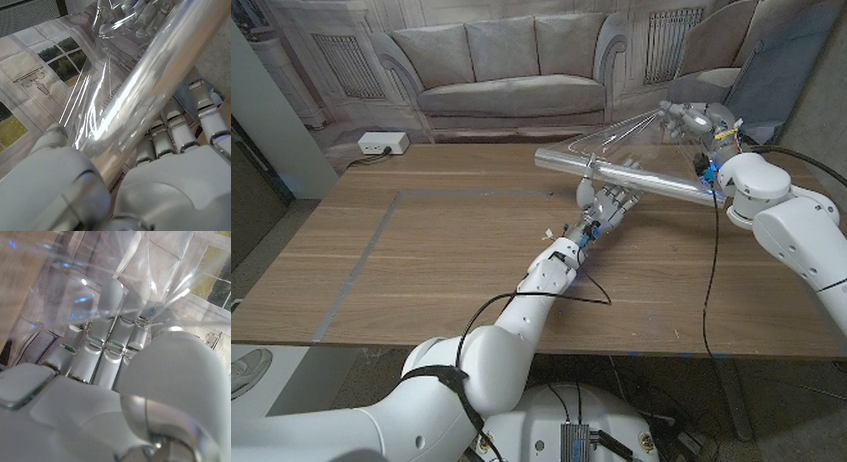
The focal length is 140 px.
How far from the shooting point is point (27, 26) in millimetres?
1386

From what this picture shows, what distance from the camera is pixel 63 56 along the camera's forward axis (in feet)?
2.16

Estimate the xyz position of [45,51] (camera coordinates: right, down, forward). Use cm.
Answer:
(-27.4, -23.9, 65.2)

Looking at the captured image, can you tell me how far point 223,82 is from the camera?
2.114 ft

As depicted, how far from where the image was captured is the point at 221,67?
0.62 meters

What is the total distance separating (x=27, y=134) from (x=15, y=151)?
2.17 inches

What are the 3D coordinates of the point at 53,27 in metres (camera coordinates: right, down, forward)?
(-0.283, -0.385, 0.755)

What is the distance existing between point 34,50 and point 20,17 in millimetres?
928

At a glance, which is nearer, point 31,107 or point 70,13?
point 31,107

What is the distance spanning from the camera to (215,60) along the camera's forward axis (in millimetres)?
623

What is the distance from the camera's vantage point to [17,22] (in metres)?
1.33

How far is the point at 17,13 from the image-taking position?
129.9 cm

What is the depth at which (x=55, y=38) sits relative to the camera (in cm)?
69.6

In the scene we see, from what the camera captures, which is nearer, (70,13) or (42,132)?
(42,132)

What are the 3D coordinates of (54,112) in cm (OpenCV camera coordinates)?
(-21.3, -0.9, 56.5)

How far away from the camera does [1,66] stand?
1.972 ft

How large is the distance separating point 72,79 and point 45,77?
9.3cm

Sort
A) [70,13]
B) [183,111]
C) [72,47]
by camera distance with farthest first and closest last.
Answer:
1. [70,13]
2. [72,47]
3. [183,111]

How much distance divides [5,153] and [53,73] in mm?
296

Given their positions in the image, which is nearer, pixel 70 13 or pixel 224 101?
pixel 224 101

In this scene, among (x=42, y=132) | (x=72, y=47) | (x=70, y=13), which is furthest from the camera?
(x=70, y=13)

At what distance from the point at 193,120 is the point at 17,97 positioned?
2.255 ft

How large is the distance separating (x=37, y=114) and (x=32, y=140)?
0.08 m
